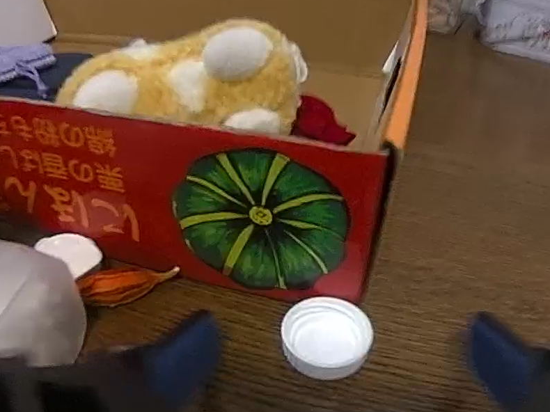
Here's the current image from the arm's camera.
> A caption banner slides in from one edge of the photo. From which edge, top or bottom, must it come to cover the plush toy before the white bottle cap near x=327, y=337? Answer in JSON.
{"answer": "top"}
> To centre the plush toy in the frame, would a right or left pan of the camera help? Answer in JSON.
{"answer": "left"}
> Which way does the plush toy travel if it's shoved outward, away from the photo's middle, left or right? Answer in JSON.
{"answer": "left"}
